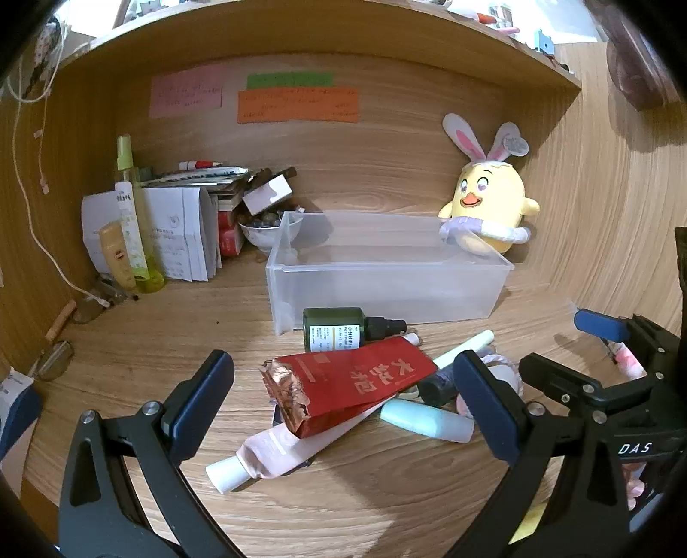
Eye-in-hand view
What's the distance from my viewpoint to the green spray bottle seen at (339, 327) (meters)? 0.219 m
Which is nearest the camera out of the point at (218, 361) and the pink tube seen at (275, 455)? the point at (218, 361)
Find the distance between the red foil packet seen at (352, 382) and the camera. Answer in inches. 6.9 in
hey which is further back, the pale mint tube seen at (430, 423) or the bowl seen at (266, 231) the bowl
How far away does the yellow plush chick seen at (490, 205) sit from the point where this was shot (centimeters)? 37.4 cm
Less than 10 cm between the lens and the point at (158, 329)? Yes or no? no
